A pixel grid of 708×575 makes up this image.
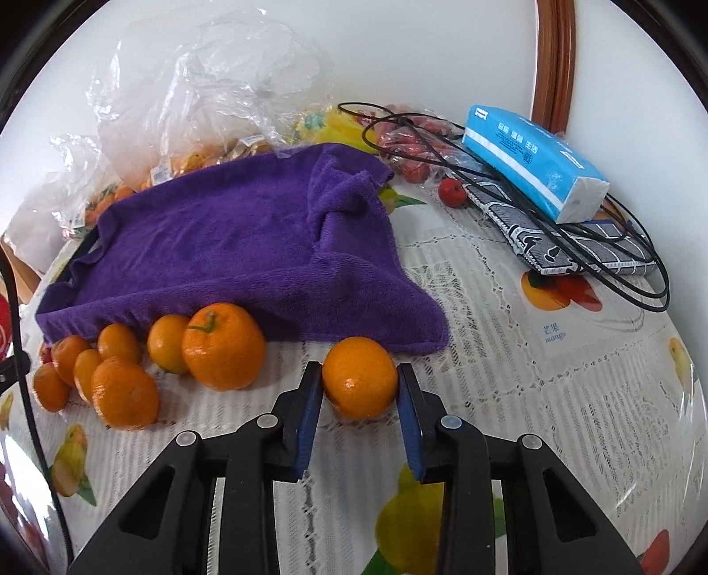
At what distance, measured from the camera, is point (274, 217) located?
21.9cm

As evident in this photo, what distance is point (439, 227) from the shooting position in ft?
0.661

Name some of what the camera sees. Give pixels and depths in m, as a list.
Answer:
- blue tissue pack (531, 162): 0.186 m
- lone orange (359, 376): 0.102 m
- patterned pouch (537, 249): 0.157 m

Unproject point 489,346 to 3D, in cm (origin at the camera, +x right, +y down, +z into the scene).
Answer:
(7.1, 2.5, 13.6)

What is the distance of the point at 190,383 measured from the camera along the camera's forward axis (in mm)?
130

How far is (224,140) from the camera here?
0.971ft

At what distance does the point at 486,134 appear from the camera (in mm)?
224

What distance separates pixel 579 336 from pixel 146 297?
0.875ft

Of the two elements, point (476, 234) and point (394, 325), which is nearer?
point (394, 325)

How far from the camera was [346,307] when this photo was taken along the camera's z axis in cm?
13.3

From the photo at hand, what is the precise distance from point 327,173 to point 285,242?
0.209ft

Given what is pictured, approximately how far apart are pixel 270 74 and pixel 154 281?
0.236 metres

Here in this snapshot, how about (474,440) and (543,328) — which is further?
(543,328)

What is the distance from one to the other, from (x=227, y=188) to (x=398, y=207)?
0.639 ft

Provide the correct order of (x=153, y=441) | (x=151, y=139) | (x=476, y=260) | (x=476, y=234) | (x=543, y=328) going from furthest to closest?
1. (x=151, y=139)
2. (x=476, y=234)
3. (x=476, y=260)
4. (x=543, y=328)
5. (x=153, y=441)

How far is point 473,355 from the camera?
134mm

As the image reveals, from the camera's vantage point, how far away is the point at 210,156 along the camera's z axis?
11.92 inches

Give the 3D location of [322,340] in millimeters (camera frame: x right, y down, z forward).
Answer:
(-20, 22, 144)
